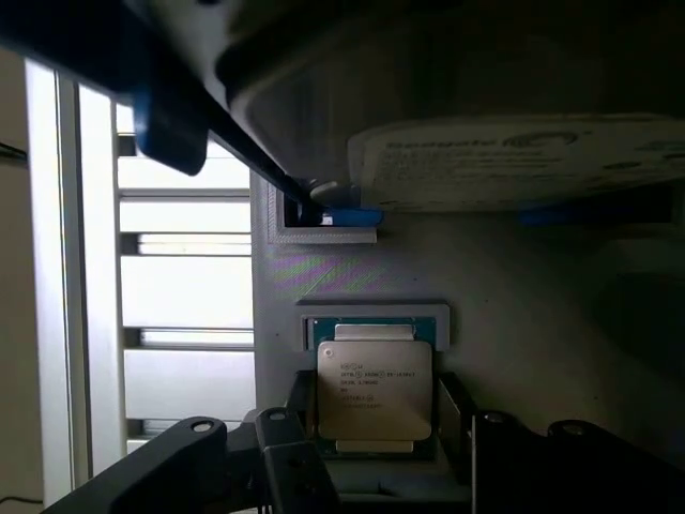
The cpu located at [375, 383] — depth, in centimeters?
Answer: about 14.8 centimeters
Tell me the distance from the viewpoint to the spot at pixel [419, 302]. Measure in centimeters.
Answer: about 16.1 centimeters
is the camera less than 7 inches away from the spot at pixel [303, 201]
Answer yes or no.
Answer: yes
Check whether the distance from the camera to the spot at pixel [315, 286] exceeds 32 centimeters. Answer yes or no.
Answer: no
